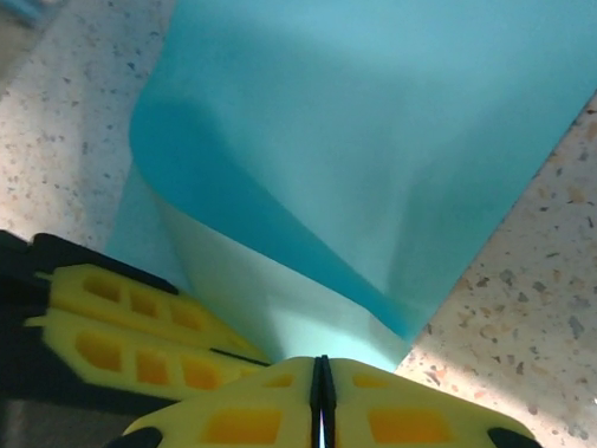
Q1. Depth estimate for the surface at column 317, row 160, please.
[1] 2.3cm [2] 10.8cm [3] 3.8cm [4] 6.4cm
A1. 2

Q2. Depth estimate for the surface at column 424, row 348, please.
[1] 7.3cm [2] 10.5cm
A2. 2

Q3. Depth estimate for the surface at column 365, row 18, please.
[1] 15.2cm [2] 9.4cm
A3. 2

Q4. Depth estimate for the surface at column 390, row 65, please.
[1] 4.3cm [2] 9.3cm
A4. 2

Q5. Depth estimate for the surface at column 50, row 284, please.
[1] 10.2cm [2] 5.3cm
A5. 1

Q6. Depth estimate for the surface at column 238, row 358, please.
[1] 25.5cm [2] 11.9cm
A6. 2

